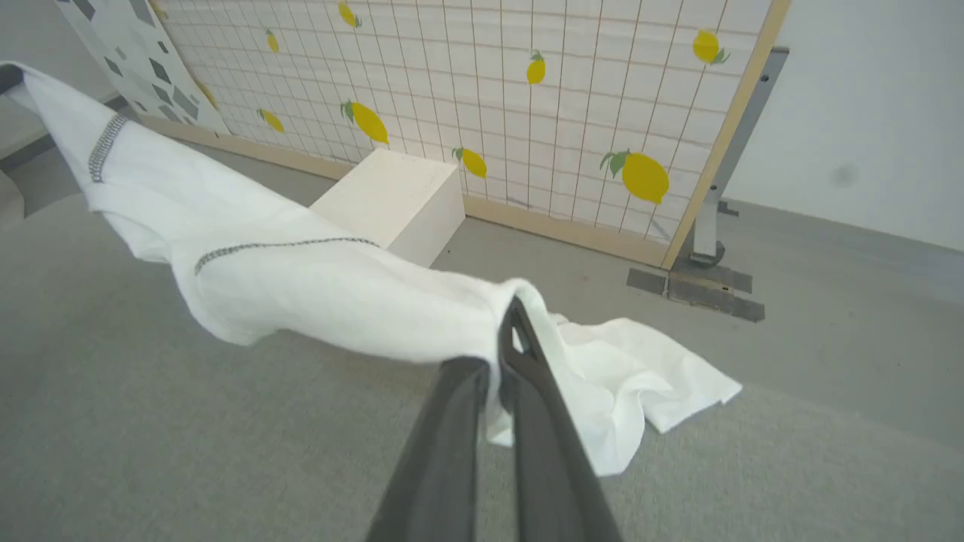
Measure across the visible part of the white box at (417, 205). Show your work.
True size ~ 27.0 cm
Endpoints: (349, 172), (458, 226)
Size in the image = sqrt((458 - 349)**2 + (226 - 172)**2) = 122 px
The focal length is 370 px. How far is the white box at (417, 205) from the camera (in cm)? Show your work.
Depth = focal length * true size / size in the image = 370 * 27.0 / 122 = 81.9 cm
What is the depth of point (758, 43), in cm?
45.0
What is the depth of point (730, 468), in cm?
20.7
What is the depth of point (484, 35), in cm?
59.0
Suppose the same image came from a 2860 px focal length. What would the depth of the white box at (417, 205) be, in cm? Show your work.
Depth = focal length * true size / size in the image = 2860 * 27.0 / 122 = 633.0 cm
